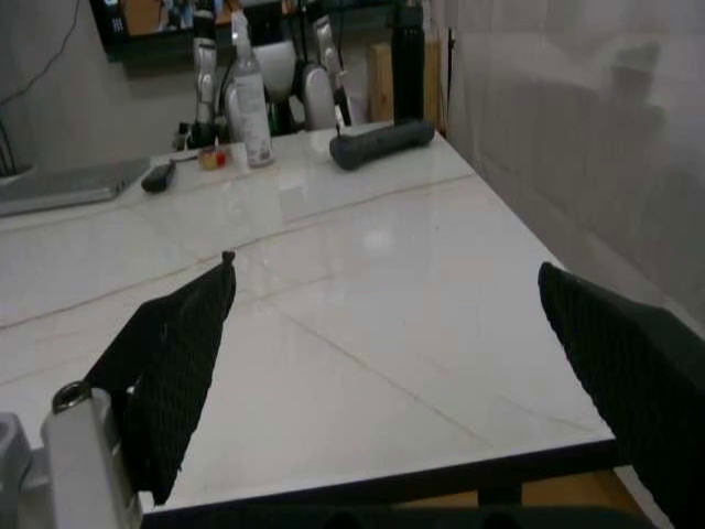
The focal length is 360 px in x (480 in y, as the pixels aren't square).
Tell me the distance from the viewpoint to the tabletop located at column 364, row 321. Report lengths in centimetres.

35 centimetres

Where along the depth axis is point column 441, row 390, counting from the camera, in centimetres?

28 centimetres

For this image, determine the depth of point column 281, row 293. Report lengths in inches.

16 inches

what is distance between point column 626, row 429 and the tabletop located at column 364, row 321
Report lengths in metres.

0.27 metres

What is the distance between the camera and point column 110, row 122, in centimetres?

234 centimetres

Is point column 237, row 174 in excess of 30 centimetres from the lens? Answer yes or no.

yes

